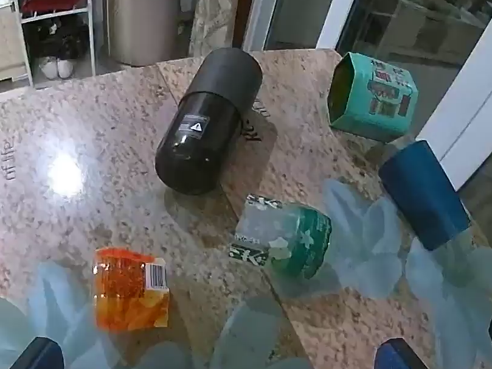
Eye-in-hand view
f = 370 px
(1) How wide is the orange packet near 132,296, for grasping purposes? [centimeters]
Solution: 5.4cm
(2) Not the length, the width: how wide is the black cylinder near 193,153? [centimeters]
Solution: 6.7cm
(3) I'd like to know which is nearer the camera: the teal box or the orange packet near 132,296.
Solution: the orange packet
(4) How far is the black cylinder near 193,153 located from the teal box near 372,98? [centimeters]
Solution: 23.7cm
